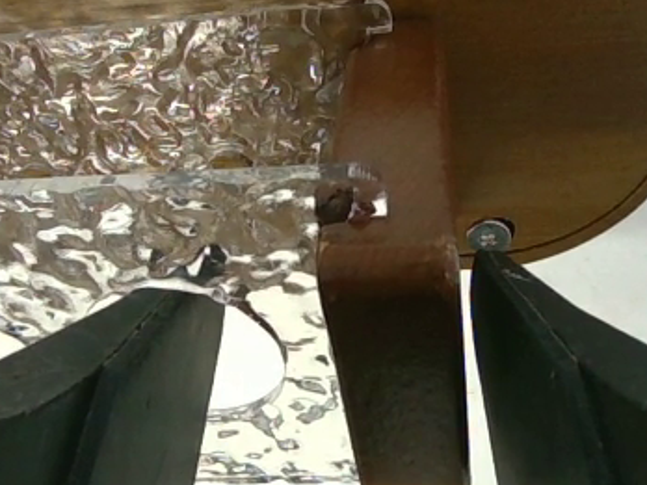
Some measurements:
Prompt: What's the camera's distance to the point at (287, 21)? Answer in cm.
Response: 14.7

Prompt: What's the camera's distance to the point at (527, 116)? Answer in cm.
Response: 16.5

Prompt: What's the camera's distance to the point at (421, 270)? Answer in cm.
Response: 9.6

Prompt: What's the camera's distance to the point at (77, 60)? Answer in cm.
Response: 15.5

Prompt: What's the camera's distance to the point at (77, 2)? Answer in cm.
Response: 15.7

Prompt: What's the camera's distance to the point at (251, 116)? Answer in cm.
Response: 15.8

